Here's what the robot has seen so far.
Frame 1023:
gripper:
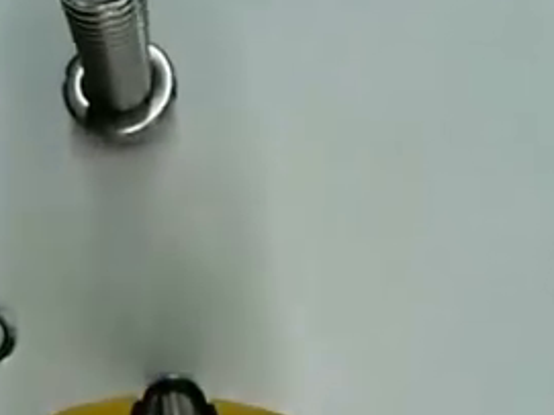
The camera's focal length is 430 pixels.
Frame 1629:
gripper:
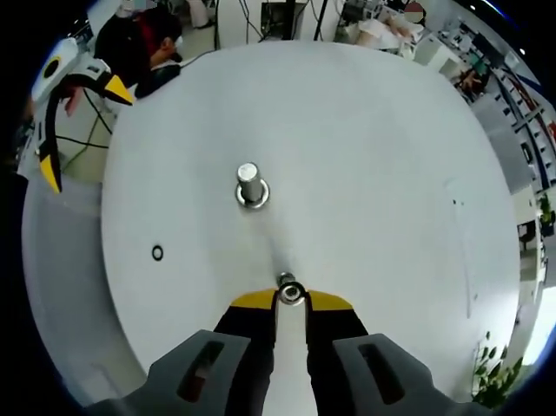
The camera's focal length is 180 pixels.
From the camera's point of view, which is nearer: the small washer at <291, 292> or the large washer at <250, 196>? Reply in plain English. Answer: Of the large washer at <250, 196> and the small washer at <291, 292>, the one nearer the lens is the small washer.
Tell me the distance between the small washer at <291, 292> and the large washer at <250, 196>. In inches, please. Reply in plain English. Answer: The distance of the small washer at <291, 292> from the large washer at <250, 196> is about 3.7 inches.
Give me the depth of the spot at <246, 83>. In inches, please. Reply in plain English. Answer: The z-distance from the camera to the spot at <246, 83> is 9.9 inches.
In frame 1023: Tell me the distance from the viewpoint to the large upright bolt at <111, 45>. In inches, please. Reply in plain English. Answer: The camera depth at the large upright bolt at <111, 45> is 3.5 inches.
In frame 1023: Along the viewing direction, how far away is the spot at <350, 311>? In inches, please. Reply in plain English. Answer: Along the camera's viewing axis, the spot at <350, 311> is 5.8 inches out.
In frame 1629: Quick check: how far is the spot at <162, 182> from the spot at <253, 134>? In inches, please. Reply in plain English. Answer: The vector from the spot at <162, 182> to the spot at <253, 134> has a length of 5.4 inches.
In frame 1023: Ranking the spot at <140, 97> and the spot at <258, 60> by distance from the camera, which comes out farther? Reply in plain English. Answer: Out of the spot at <140, 97> and the spot at <258, 60>, the one further from the camera is the spot at <258, 60>.
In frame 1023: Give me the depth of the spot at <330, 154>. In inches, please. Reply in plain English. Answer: Looking through the camera, the spot at <330, 154> is about 6.2 inches away.
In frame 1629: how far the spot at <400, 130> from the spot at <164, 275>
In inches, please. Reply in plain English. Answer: Going straight from the spot at <400, 130> to the spot at <164, 275> covers 16.3 inches.
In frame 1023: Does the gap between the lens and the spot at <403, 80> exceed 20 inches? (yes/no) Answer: no
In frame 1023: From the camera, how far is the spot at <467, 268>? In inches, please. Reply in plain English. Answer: The distance between the lens and the spot at <467, 268> is 6.4 inches.
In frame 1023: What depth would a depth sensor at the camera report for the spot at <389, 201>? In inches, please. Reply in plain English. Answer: The camera sees the spot at <389, 201> at a depth of 6.3 inches.
